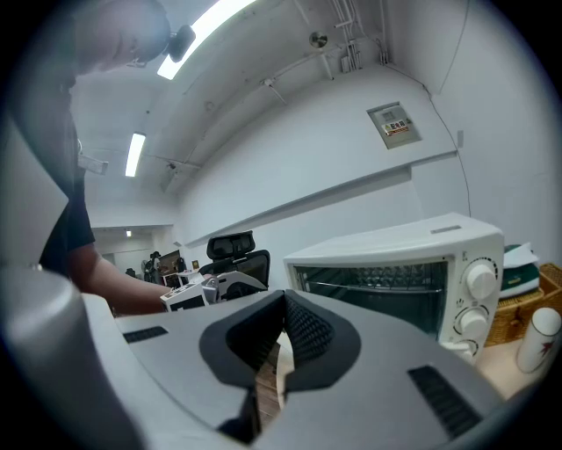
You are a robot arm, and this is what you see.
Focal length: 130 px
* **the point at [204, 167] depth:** 2.53 meters
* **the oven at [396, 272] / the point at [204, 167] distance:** 3.37 meters
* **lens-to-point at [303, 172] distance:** 1.54 meters
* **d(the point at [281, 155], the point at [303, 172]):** 0.42 meters
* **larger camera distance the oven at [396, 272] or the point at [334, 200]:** the point at [334, 200]
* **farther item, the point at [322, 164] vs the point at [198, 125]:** the point at [198, 125]
